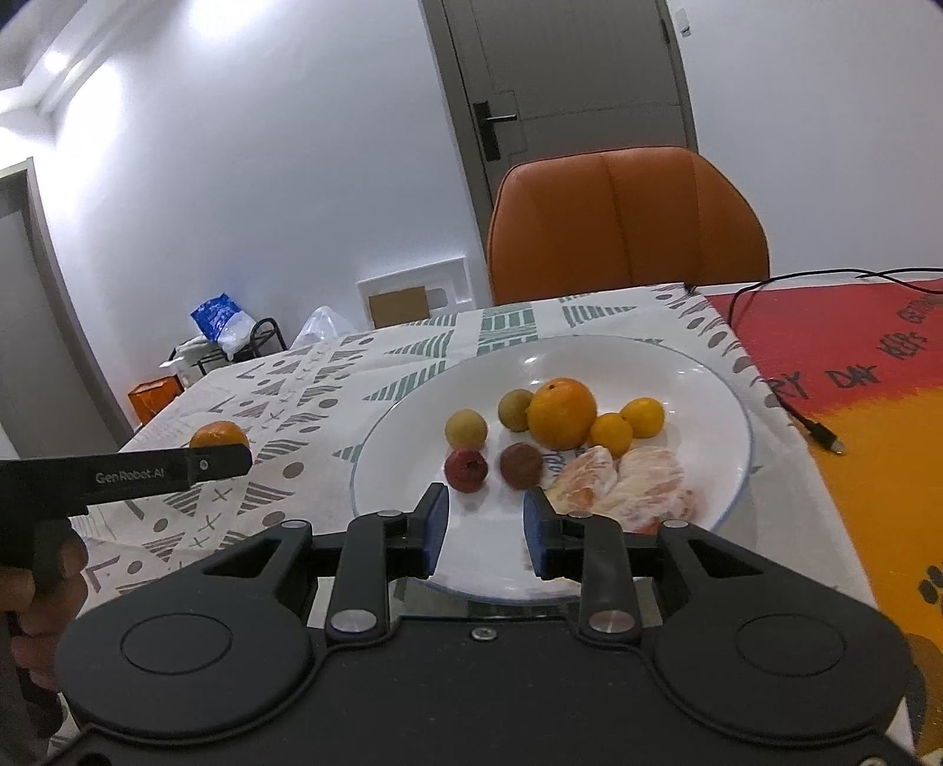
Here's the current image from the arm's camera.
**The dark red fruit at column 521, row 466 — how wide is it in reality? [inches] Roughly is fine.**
1

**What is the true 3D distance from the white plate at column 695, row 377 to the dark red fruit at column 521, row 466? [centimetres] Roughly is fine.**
11

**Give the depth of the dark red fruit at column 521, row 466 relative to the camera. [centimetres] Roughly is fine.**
23

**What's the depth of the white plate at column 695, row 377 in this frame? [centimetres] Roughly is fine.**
23

